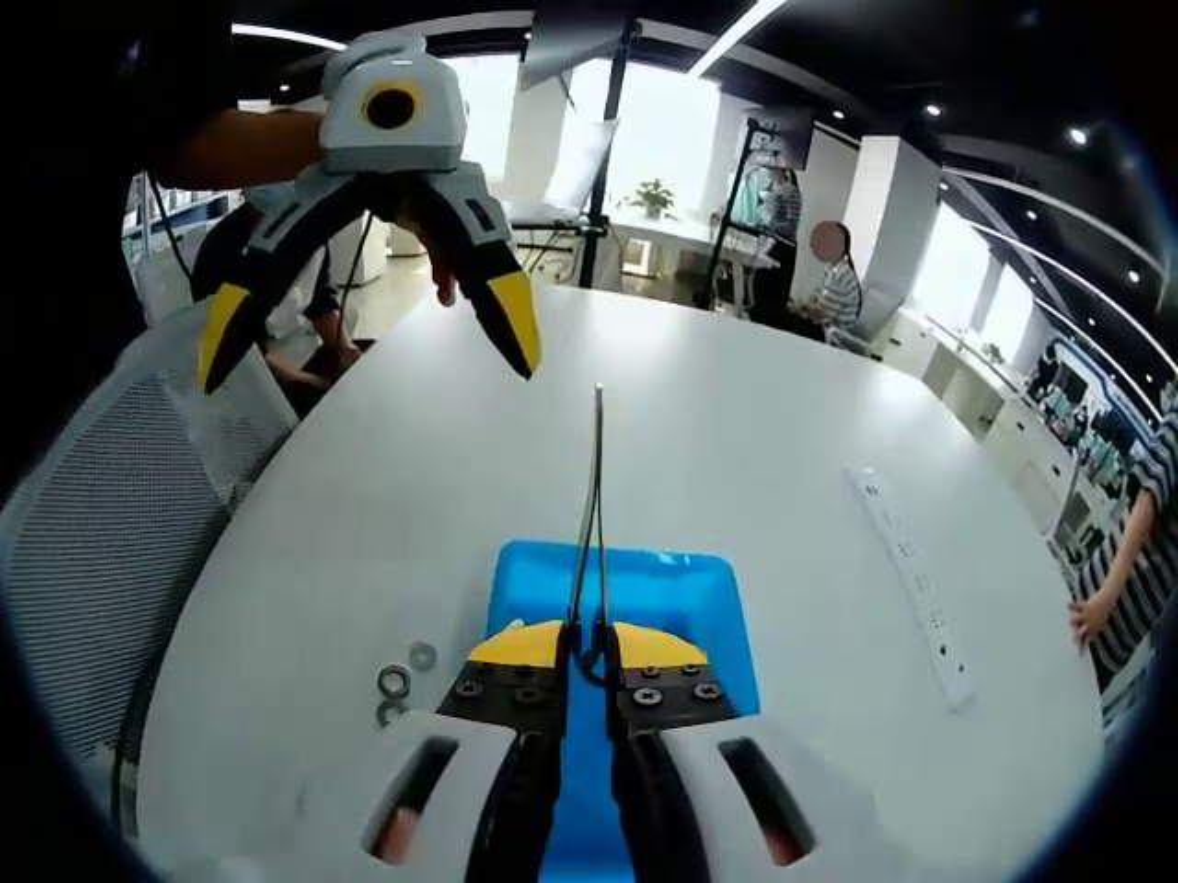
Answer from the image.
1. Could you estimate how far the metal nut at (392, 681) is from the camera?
16.0 centimetres.
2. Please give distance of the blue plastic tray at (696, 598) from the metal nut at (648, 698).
14.9 centimetres.
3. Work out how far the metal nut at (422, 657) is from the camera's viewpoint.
17.5 centimetres.
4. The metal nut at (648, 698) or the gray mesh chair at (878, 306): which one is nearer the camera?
The metal nut.
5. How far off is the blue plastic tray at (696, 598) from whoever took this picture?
20.6 centimetres.
